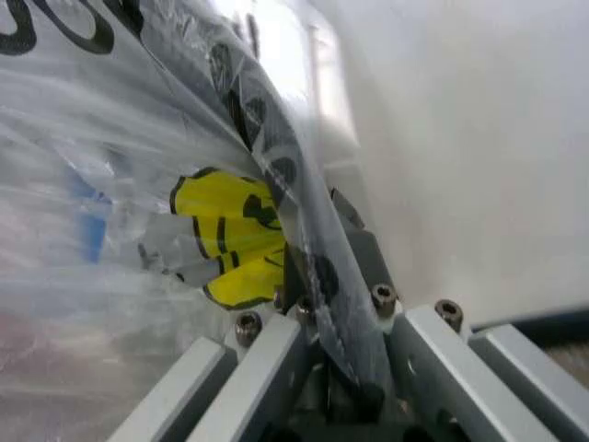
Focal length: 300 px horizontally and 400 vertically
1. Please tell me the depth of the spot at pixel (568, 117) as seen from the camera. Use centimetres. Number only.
29.1
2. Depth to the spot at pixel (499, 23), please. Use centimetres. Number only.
27.1
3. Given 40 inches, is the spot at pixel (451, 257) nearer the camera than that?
yep
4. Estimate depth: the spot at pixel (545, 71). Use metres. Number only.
0.278
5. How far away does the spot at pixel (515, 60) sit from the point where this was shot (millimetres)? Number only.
280
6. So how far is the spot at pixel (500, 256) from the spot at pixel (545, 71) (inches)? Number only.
6.6
